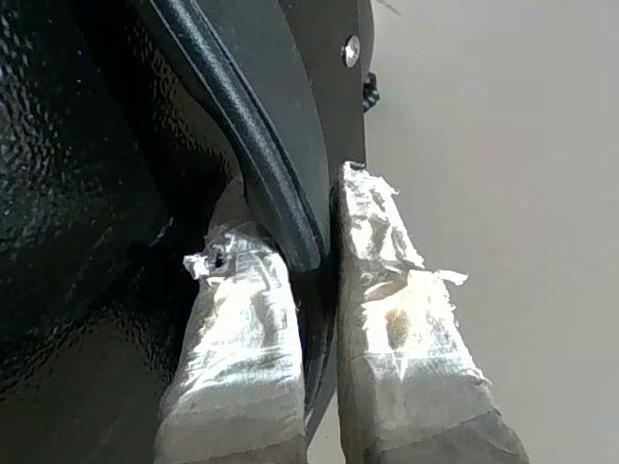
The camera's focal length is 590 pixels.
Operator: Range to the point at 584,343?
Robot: About 35.3 cm from the camera.
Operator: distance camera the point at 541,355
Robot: Around 35.5 cm.
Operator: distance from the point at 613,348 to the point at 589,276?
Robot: They're about 4.4 cm apart.
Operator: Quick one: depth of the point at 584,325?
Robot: It's roughly 35.7 cm from the lens.
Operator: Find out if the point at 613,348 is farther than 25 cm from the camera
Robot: Yes.
